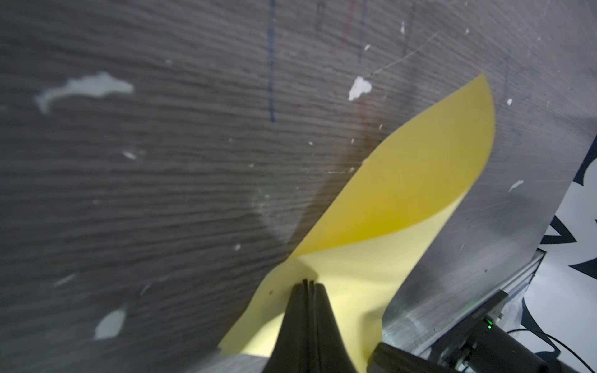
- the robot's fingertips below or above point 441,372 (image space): above
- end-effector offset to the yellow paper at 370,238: 3.2 cm right, then 2.2 cm up, then 1.4 cm forward
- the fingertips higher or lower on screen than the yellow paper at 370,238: lower
